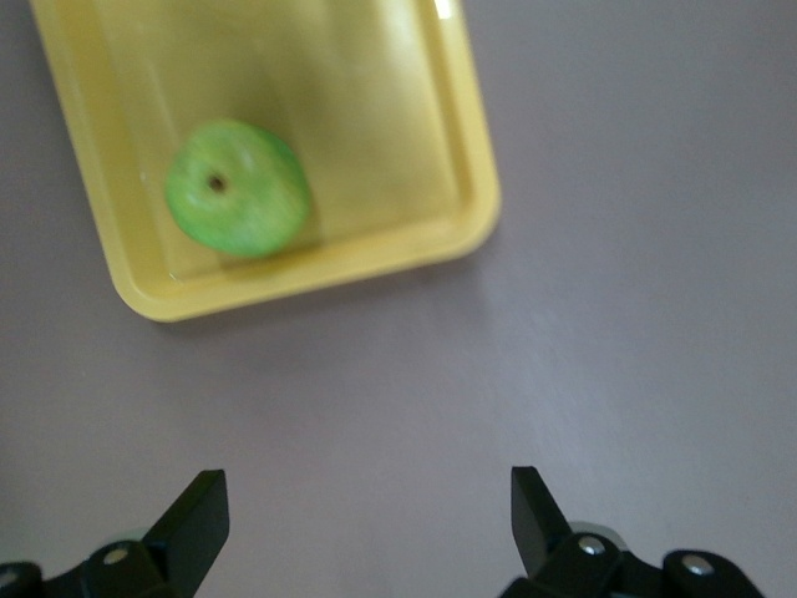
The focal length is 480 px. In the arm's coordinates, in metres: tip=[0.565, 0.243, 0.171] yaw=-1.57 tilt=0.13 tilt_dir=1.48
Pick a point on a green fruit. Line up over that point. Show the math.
Green fruit: at (237, 183)
Where the gripper would land: (415, 361)
Gap right in the picture ≈ -0.089 m
Gap up in the picture ≈ 0.113 m
Picture right, in the arm's axes = (cos(yaw), sin(yaw)) = (cos(-1.57), sin(-1.57)) = (0.001, -1.000)
Picture up, in the arm's axes = (-sin(yaw), cos(yaw)) = (1.000, 0.001)
Move = gap right · picture right + gap up · picture up = -0.089 · (0.001, -1.000) + 0.113 · (1.000, 0.001) = (0.113, 0.089) m
Goal = tip + move = (0.565, 0.243) + (0.113, 0.089) = (0.678, 0.332) m
Length of the move = √(0.113² + 0.089²) = 0.144 m
Lined up already (within 0.02 m)? 0.144 ≥ 0.02, so no
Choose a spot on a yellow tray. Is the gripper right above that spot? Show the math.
Yellow tray: at (366, 86)
Where the gripper would land: (415, 361)
Gap right in the picture ≈ -0.030 m
Gap up in the picture ≈ 0.183 m
Picture right, in the arm's axes = (cos(yaw), sin(yaw)) = (cos(-1.57), sin(-1.57)) = (0.001, -1.000)
Picture up, in the arm's axes = (-sin(yaw), cos(yaw)) = (1.000, 0.001)
Move = gap right · picture right + gap up · picture up = -0.030 · (0.001, -1.000) + 0.183 · (1.000, 0.001) = (0.183, 0.030) m
Goal = tip + move = (0.565, 0.243) + (0.183, 0.030) = (0.748, 0.273) m
Length of the move = √(0.183² + 0.030²) = 0.185 m
Lined up (within 0.02 m)? 0.185 ≥ 0.02, so no
